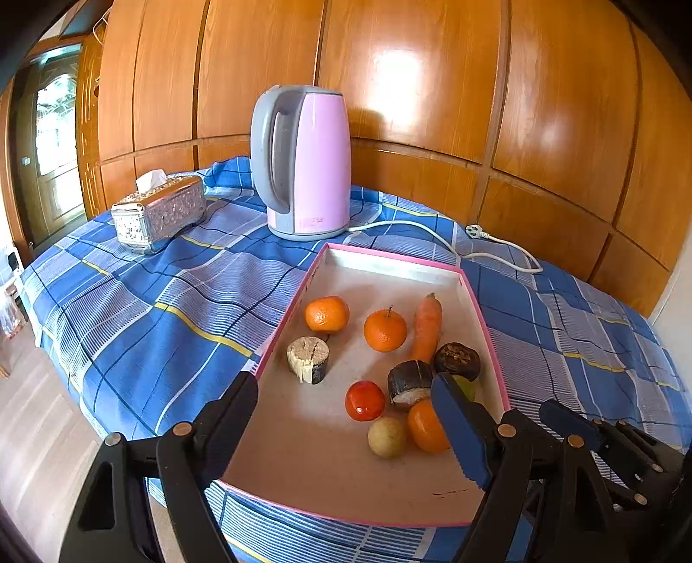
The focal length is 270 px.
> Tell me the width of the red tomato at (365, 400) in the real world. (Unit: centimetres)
roughly 2.9cm
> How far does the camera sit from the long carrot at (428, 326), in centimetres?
roughly 23.6cm
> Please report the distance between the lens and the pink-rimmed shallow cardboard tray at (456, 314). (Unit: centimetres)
roughly 29.0cm
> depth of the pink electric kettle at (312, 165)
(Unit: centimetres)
roughly 33.5cm
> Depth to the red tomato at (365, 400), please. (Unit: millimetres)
roughly 171mm
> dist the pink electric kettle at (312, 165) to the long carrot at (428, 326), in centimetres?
roughly 26.5cm
